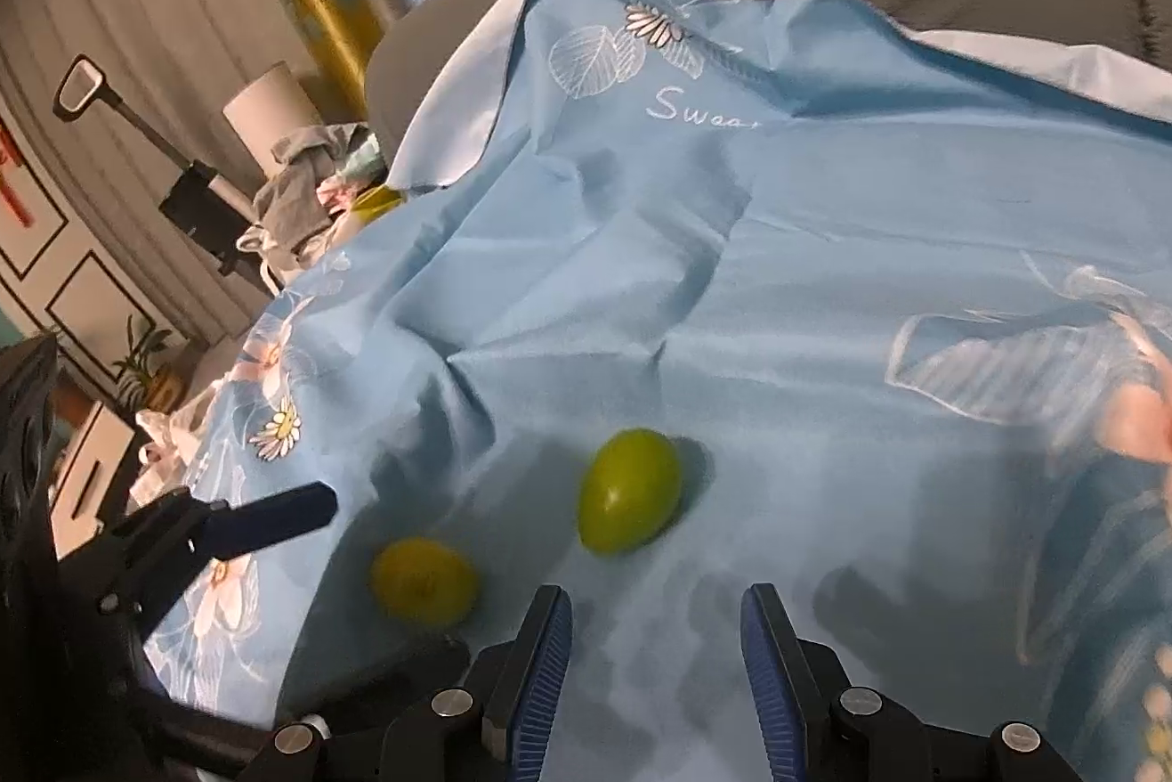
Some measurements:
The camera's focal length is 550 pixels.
In the frame, the yellow-green fruit at (630,492) relative to the light blue floral cloth at (1006,368) is on the left.
Toward the yellow-green fruit at (630,492), the light blue floral cloth at (1006,368) must move in the image in this vertical direction: down.
